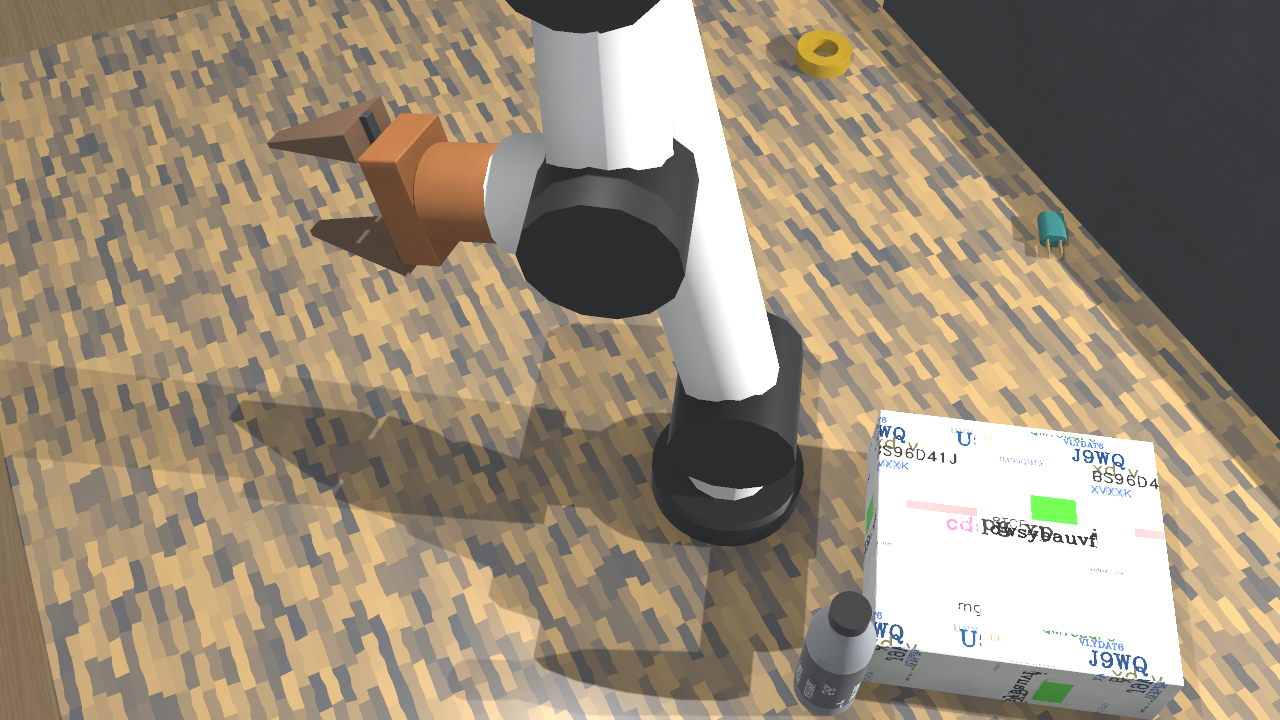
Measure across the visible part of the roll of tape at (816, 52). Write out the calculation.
Physical size ~ 6.1 cm
Opposite edges: (797, 50), (849, 58)
Apparent size = sqrt((849 - 797)**2 + (58 - 50)**2) = 53 px
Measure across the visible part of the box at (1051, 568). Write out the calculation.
Physical size ~ 24.0 cm
Opposite edges: (864, 546), (1170, 583)
Apparent size = sqrt((1170 - 864)**2 + (583 - 546)**2) = 308 px
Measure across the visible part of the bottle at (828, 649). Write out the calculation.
Physical size ~ 4.8 cm
Opposite edges: (805, 640), (867, 665)
Apparent size = sqrt((867 - 805)**2 + (665 - 640)**2) = 67 px
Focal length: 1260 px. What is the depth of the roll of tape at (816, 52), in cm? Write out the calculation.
Distance = focal length * physical size / apparent size = 1260 * 6.1 / 53 = 145.0 cm
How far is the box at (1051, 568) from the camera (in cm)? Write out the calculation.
Distance = focal length * physical size / apparent size = 1260 * 24.0 / 308 = 98.2 cm
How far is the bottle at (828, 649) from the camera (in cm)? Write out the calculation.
Distance = focal length * physical size / apparent size = 1260 * 4.8 / 67 = 90.3 cm
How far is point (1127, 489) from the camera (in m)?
1.053
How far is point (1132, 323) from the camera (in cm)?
125.0
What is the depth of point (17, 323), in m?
1.224
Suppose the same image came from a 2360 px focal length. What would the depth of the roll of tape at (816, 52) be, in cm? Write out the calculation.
Distance = focal length * physical size / apparent size = 2360 * 6.1 / 53 = 271.6 cm
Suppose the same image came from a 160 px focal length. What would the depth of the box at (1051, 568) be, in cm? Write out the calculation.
Distance = focal length * physical size / apparent size = 160 * 24.0 / 308 = 12.5 cm
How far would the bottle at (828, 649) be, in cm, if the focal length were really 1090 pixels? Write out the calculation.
Distance = focal length * physical size / apparent size = 1090 * 4.8 / 67 = 78.1 cm
